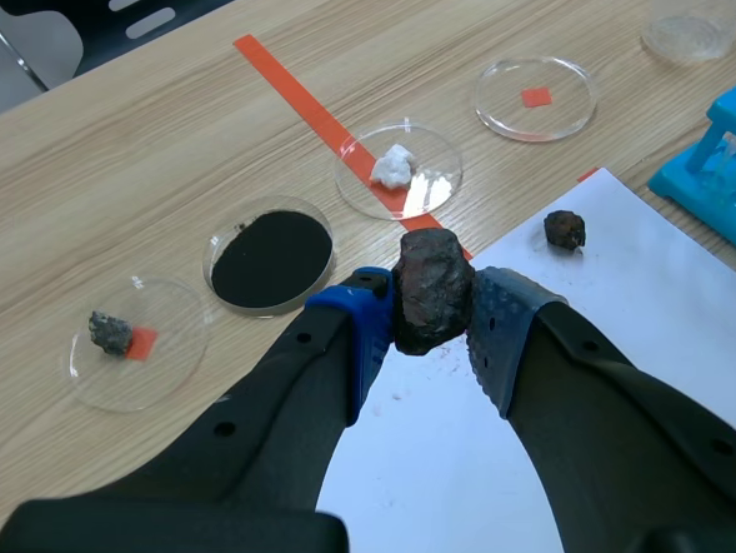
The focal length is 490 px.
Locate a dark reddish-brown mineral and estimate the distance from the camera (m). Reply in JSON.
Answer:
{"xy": [431, 290], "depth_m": 0.127}

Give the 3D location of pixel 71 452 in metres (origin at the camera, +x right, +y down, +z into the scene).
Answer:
(-0.168, 0.100, 0.277)

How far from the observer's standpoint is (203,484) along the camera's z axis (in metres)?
0.065

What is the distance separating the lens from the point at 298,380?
0.289ft

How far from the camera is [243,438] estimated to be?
0.074 meters

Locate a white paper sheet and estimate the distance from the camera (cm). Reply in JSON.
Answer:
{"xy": [647, 302], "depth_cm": 28.1}

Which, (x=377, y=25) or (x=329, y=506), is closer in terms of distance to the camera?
(x=329, y=506)

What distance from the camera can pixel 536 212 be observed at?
32.2 centimetres

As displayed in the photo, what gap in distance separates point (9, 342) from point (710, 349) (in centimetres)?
42.5

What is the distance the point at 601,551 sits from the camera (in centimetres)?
8.3

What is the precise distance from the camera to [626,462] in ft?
0.255

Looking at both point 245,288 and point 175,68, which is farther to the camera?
point 175,68

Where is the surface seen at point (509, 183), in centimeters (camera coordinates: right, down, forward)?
(9.7, -6.4, 33.7)

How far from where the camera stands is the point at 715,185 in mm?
300

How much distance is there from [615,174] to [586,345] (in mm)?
279

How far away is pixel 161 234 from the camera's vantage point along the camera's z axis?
351 millimetres

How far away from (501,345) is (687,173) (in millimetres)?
268

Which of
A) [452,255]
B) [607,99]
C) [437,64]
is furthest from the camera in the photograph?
[437,64]

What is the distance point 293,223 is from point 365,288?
22.1cm
